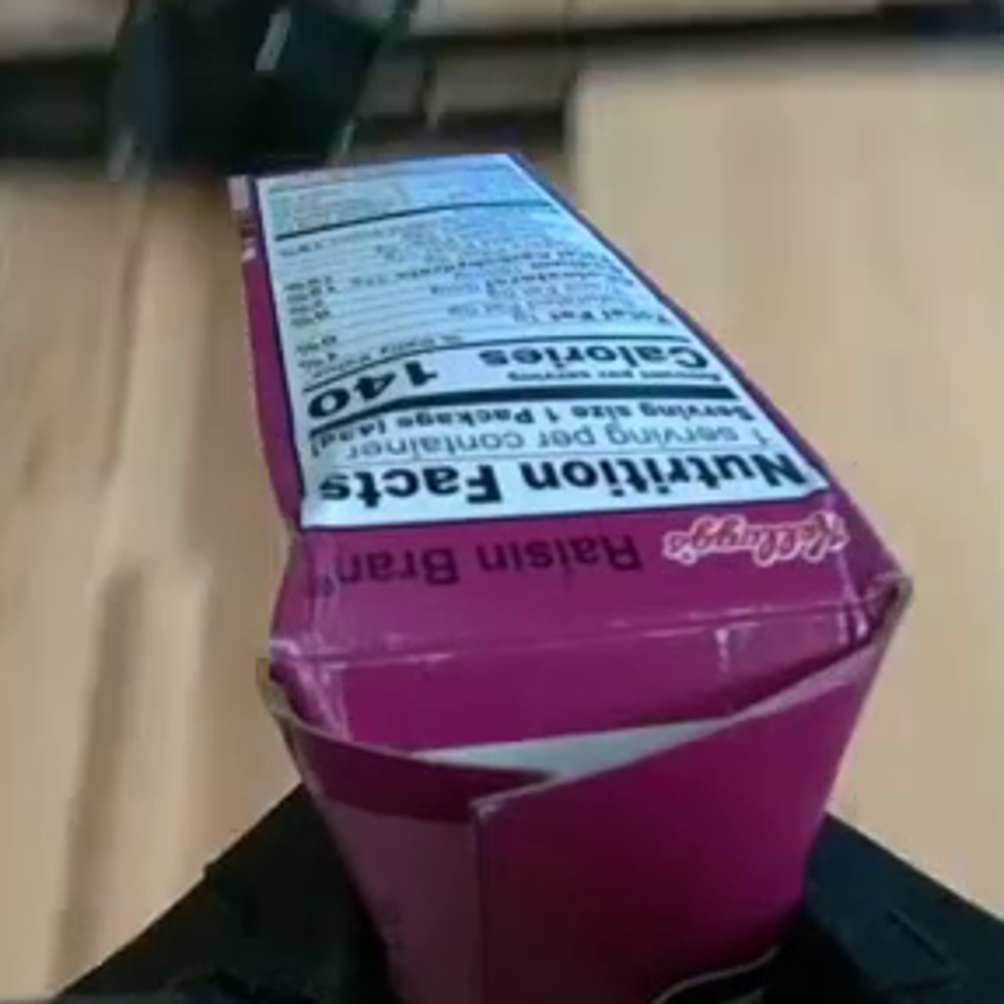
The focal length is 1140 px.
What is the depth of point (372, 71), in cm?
55.7
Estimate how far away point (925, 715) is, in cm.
38.1
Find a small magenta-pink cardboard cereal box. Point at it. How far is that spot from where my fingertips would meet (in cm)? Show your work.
Where the fingertips would meet: pixel (542, 783), depth ≈ 10.9 cm
Small magenta-pink cardboard cereal box: pixel (592, 592), depth ≈ 6.4 cm
Forward = object depth − fingertip depth = 6.4 − 10.9 = -4.5 cm
Right of the fingertips ≈ -0.2 cm
Down from the fingertips ≈ -1.8 cm
Total distance = √(forward² + right² + down²) = √((-4.5)² + (-0.2)² + (-1.8)²) = 4.9 cm
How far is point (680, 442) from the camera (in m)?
0.075
